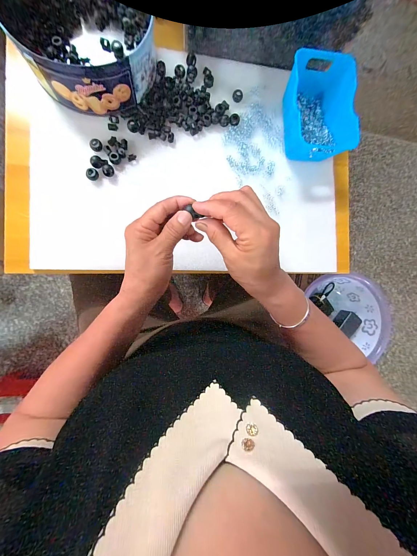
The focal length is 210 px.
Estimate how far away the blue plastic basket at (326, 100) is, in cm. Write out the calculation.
Edges: (319, 49), (319, 161)
Actual span ≈ 18.6 cm
Apparent span = 161 - 49 = 112 px
Distance from the camera = focal length * actual span / apparent span = 210 * 18.6 / 112 = 34.9 cm
